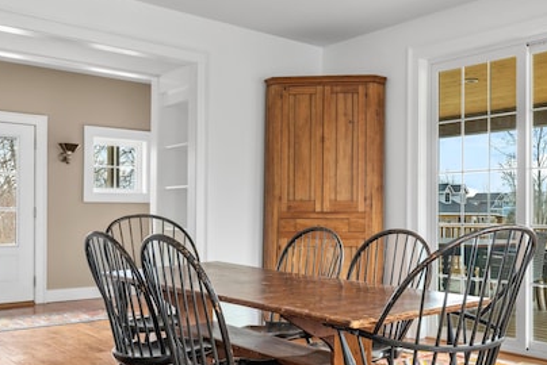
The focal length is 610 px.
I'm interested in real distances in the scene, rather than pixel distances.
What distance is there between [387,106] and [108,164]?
387 centimetres

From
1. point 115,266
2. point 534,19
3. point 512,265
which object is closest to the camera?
point 512,265

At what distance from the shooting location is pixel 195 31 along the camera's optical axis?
519 cm

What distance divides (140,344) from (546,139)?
10.2 feet

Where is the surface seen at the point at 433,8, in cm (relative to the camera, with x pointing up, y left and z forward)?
(136, -126, 477)

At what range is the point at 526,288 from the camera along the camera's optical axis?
13.8ft

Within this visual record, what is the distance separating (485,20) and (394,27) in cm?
91

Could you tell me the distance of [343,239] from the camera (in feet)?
16.7

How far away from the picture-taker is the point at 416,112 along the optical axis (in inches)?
197

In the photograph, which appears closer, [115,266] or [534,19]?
[115,266]

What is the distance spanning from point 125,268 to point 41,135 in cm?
484

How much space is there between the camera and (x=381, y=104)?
520 centimetres

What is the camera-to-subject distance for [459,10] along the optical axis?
468 centimetres

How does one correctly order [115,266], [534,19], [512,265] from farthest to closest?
[534,19] → [115,266] → [512,265]

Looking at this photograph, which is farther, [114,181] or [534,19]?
[114,181]

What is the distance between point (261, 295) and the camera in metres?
2.48

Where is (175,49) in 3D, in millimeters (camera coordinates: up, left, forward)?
(1071, 782, 5076)

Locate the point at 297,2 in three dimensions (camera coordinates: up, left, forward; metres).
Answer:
(1.38, -0.19, 4.76)

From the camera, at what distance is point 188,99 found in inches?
209

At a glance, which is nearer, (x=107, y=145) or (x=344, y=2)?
(x=344, y=2)

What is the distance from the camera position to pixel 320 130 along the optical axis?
5191mm

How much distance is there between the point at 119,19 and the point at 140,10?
19cm

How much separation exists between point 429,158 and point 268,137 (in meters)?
1.40
